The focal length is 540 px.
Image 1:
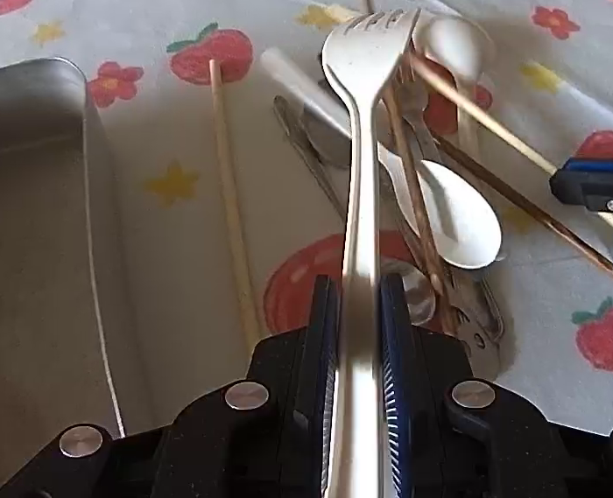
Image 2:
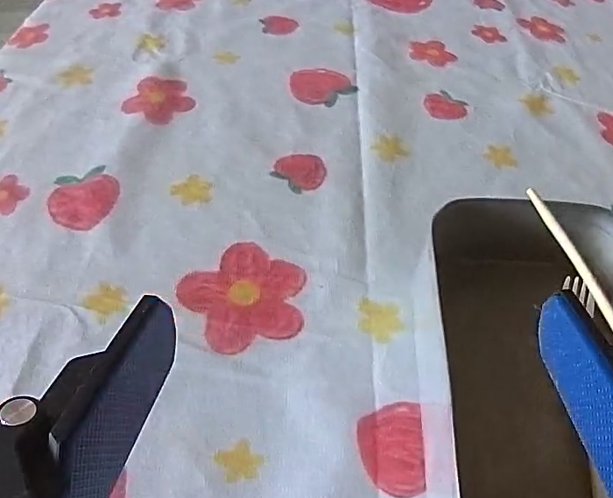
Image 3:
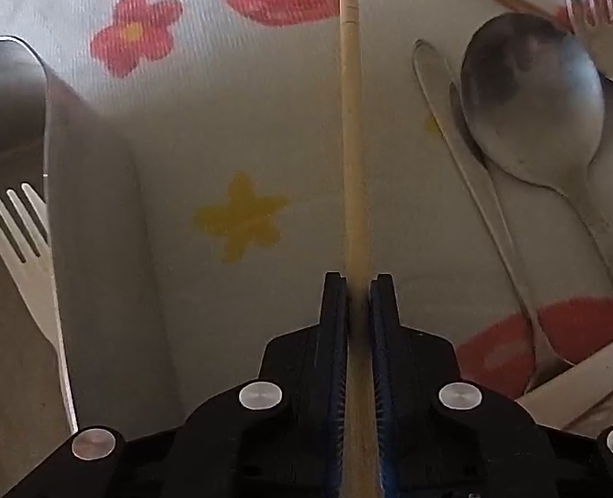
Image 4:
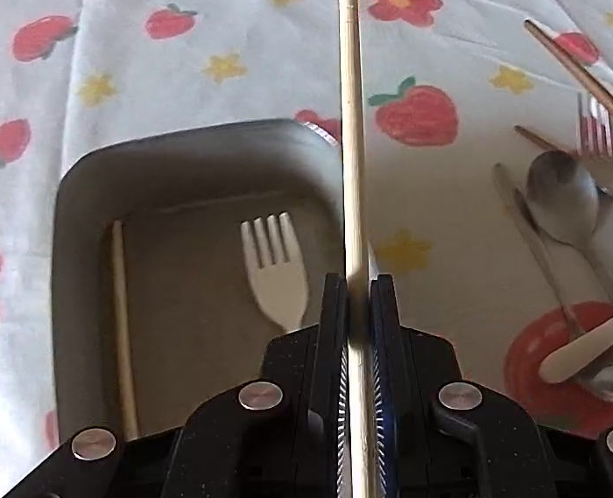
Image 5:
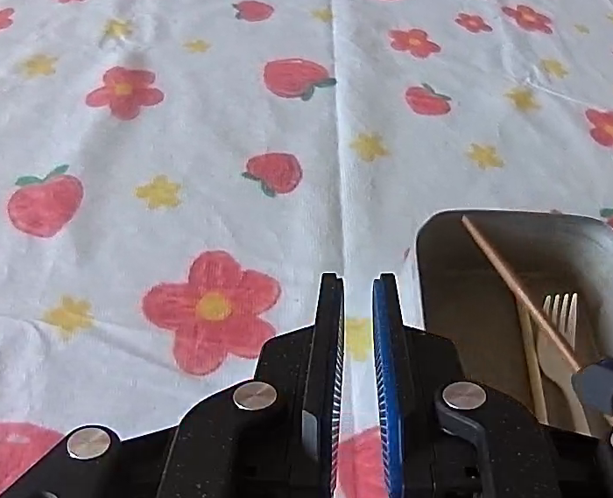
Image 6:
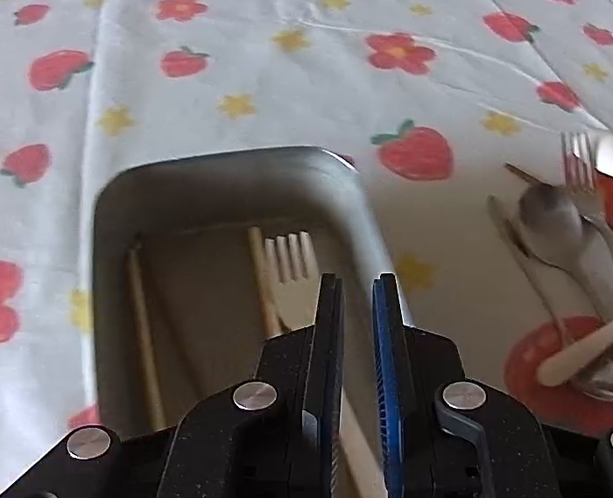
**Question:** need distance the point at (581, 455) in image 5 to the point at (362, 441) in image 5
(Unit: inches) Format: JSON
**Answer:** {"result_in": 7.0}

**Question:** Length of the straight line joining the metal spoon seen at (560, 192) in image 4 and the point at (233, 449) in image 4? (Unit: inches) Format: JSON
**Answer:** {"result_in": 9.4}

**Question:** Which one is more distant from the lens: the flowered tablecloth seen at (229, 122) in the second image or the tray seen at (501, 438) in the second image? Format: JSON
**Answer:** {"result": "flowered tablecloth"}

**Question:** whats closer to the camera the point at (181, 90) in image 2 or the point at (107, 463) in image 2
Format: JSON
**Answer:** {"result": "point at (107, 463) in image 2"}

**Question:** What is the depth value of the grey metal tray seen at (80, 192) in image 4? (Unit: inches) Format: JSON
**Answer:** {"result_in": 8.7}

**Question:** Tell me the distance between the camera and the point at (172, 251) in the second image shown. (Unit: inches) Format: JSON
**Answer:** {"result_in": 12.1}

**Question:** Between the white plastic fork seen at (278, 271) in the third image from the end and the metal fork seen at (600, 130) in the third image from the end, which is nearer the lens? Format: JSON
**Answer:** {"result": "white plastic fork"}

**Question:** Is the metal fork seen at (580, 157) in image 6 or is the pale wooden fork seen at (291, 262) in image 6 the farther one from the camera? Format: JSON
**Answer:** {"result": "metal fork"}

